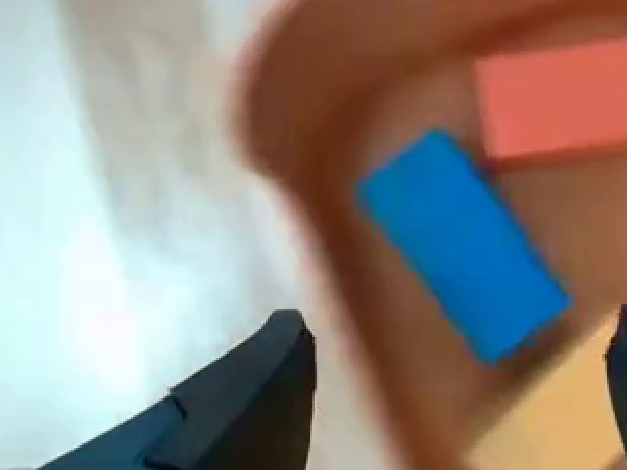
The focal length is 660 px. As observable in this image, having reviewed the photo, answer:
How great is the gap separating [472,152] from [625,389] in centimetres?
12.4

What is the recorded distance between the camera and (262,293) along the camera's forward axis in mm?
213

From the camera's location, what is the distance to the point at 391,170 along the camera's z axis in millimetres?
179

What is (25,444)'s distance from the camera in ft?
0.71

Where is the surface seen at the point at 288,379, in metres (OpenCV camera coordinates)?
(-0.003, 0.019, 0.087)

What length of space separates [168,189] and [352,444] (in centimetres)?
10.0

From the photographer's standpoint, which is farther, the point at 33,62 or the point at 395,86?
the point at 33,62

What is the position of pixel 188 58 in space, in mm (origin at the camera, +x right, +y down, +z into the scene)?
(-39, -57, 218)

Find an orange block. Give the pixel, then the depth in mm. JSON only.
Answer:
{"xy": [544, 438], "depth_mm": 171}

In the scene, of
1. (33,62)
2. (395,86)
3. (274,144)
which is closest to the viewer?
(274,144)

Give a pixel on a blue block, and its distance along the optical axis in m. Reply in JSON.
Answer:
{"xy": [458, 244], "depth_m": 0.177}

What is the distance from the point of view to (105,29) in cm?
22.0

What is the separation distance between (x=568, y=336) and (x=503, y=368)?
0.076 feet

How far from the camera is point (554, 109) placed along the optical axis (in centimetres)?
17.7

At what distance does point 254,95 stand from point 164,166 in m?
0.08

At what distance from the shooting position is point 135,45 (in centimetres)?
21.9

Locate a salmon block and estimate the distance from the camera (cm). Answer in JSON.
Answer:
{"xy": [587, 97], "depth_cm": 17.6}

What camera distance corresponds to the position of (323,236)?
192 mm

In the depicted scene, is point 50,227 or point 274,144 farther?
point 50,227

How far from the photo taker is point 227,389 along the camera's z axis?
78 mm
